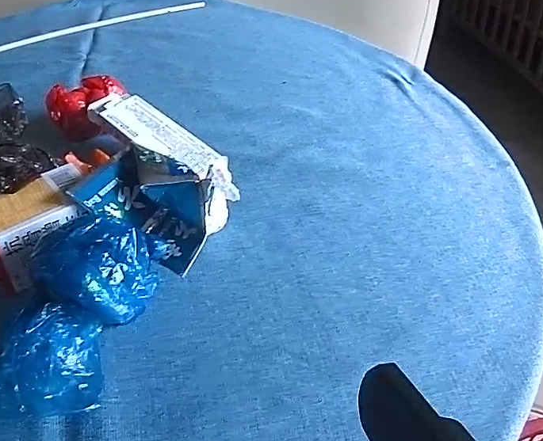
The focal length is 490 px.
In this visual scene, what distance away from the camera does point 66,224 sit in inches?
10.24

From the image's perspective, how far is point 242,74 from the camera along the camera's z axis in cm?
55.4

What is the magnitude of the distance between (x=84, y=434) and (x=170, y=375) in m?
0.059

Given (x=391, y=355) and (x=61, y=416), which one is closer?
(x=61, y=416)

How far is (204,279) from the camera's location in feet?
1.026

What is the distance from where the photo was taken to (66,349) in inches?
8.85

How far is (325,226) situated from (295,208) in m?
0.028

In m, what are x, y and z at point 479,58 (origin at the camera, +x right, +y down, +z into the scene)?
(1.206, -0.874, 2.446)

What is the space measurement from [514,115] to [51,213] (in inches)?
85.03

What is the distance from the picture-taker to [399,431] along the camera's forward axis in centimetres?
9.2

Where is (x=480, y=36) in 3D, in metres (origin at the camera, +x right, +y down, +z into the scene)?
(1.099, -0.893, 2.178)

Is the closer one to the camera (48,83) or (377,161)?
(377,161)

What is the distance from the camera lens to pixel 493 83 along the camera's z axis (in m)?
2.210

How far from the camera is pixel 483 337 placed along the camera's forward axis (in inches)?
11.97

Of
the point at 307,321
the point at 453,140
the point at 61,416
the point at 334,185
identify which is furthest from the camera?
the point at 453,140

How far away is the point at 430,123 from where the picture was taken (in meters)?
0.515

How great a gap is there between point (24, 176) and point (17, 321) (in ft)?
0.350
